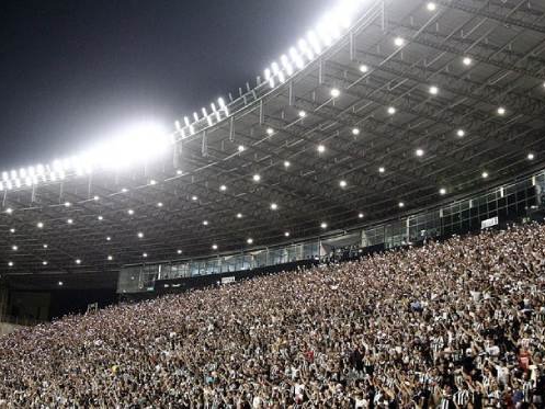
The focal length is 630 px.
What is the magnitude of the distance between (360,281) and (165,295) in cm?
2557

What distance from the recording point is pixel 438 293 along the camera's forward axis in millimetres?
19599

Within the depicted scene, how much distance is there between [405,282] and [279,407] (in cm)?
863

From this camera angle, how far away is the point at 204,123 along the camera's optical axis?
30400 millimetres

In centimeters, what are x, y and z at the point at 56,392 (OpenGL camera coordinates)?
(-869, -756, -2593)

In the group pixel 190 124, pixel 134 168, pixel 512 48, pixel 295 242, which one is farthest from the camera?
pixel 295 242

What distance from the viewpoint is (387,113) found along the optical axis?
27.1 meters

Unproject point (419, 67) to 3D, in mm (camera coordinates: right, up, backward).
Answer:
(5357, 5001, -22721)

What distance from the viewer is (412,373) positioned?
14.1 m

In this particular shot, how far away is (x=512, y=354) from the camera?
1261cm

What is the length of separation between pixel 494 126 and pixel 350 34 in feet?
31.1

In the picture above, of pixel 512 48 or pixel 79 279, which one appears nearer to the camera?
pixel 512 48

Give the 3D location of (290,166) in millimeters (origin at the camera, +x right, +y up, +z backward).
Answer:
(961, 2090, -34312)

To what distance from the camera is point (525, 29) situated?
1975cm

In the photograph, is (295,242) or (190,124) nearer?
(190,124)

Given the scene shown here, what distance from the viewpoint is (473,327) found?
1512 cm

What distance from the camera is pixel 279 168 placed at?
34.8 metres

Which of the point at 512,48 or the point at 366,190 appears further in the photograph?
the point at 366,190

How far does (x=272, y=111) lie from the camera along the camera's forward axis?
28.0 metres

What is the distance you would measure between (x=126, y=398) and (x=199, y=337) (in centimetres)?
601

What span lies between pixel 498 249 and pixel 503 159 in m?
9.53

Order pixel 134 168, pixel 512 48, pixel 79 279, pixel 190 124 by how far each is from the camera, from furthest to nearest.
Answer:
pixel 79 279
pixel 134 168
pixel 190 124
pixel 512 48

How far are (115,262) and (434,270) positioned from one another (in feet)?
130
